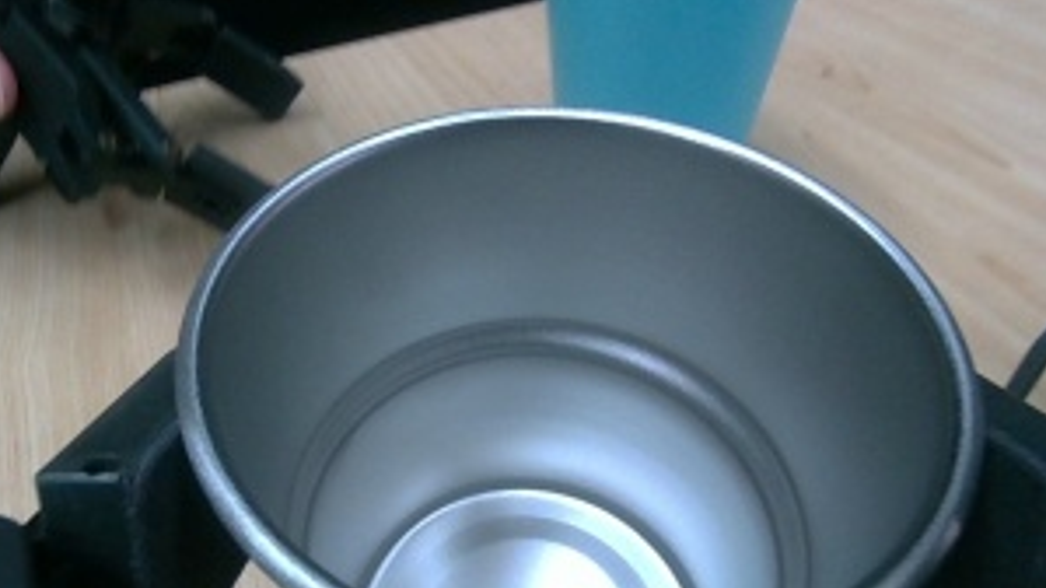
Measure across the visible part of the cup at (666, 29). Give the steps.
Actual size ≈ 6.7 cm
Opposite edges: (550, 29), (785, 29)
Size in pixels = 785 - 550 = 235 px
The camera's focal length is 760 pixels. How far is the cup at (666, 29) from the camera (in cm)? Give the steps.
Depth = focal length · actual size / size in pixels = 760 · 6.7 / 235 = 21.7 cm
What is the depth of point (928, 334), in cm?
7.7
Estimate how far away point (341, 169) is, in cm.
9.1
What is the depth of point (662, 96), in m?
0.220
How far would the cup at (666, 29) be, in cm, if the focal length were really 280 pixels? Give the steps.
Depth = focal length · actual size / size in pixels = 280 · 6.7 / 235 = 8.0 cm
